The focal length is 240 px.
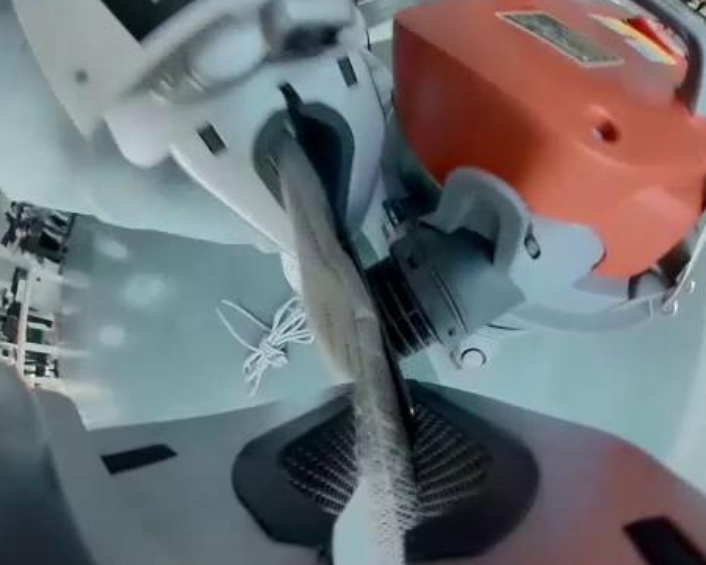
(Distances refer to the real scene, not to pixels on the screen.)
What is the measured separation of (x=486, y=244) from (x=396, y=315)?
0.055m

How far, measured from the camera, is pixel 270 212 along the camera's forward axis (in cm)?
10.5

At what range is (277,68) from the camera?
68mm

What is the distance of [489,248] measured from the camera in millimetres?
97

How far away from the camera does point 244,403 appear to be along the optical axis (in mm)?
564

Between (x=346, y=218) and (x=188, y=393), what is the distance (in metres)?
0.795

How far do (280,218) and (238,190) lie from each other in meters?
0.024

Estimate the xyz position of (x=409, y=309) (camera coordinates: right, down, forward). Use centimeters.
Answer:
(2.7, 1.3, 11.1)

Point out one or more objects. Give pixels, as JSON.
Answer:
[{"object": "coiled white cord", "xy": [260, 335]}]

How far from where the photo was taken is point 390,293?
116mm

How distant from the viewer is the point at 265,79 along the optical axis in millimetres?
69

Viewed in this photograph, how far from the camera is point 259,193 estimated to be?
0.098 metres

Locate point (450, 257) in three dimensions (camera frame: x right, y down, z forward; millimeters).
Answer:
(44, -11, 101)

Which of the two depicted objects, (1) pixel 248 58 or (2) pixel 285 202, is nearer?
(1) pixel 248 58

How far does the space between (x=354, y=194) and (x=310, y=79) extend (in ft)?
0.203

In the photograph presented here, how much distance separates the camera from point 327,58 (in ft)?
0.241
